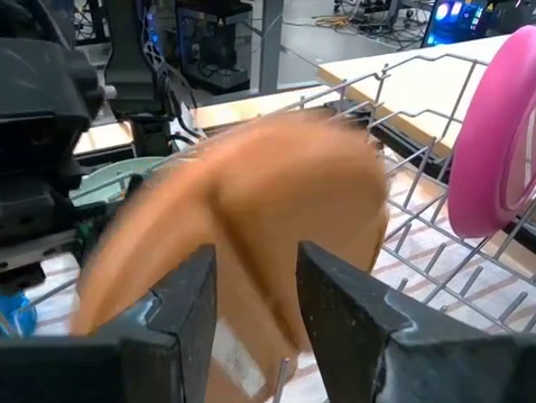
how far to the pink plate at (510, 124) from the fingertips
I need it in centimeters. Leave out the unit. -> 27.0
